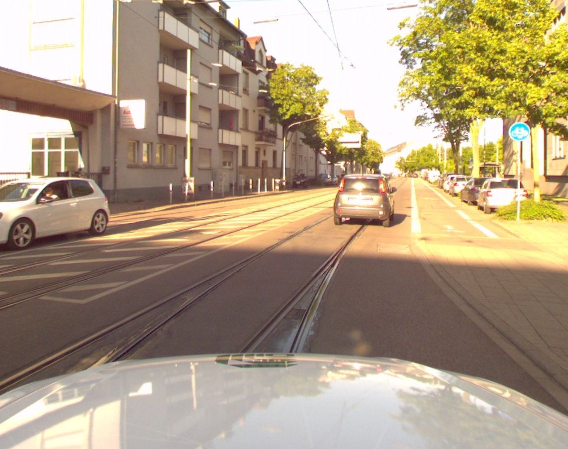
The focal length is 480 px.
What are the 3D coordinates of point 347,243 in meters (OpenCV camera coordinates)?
(1.36, 0.38, 11.17)

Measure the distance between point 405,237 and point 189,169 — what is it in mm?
16029

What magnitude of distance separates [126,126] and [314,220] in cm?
1157

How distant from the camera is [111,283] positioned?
653cm

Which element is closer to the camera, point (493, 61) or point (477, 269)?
point (477, 269)

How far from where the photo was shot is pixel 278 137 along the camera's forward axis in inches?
1974

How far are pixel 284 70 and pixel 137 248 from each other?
3375 cm

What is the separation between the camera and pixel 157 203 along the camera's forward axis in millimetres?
22616

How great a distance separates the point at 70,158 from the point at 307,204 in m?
14.5

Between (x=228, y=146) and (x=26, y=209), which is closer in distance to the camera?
(x=26, y=209)

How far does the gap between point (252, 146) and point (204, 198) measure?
15.8m

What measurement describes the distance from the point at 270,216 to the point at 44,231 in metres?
8.27

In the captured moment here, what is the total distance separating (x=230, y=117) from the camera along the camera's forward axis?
3796 cm

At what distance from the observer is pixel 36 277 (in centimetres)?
683

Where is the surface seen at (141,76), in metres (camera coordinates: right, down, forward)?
(-7.55, -7.59, 24.03)

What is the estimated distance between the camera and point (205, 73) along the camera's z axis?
3184 centimetres

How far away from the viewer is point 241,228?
43.7 feet

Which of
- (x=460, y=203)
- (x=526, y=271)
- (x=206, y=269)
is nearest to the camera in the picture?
(x=206, y=269)

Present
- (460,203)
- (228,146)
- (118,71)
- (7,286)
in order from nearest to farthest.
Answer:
(7,286)
(118,71)
(460,203)
(228,146)

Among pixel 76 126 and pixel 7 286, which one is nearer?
pixel 7 286

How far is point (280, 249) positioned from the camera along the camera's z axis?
384 inches

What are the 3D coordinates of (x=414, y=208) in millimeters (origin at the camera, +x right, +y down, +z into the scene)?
(5795, -805, 22699)

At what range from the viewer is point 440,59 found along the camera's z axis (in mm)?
32271
